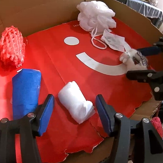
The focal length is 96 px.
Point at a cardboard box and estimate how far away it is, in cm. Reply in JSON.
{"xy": [38, 9], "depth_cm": 16.5}
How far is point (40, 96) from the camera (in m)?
0.13
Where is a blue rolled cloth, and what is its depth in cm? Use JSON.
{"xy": [27, 92], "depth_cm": 11.5}
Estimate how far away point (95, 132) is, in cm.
9.7
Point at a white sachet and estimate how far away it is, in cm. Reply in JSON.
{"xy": [112, 41], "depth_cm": 18.4}
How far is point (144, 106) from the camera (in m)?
0.10
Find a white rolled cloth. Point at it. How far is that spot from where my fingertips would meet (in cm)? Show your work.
Where the fingertips would meet: pixel (74, 97), depth ≈ 13.1 cm
White rolled cloth: pixel (76, 106), depth ≈ 10.2 cm
Forward = object depth - fingertip depth = 10.2 - 13.1 = -2.9 cm
Right of the fingertips ≈ 0.3 cm
Down from the fingertips ≈ 0.3 cm
Straight-line distance = sqrt(forward^2 + right^2 + down^2) = sqrt((-2.9)^2 + 0.3^2 + 0.3^2) = 2.9 cm
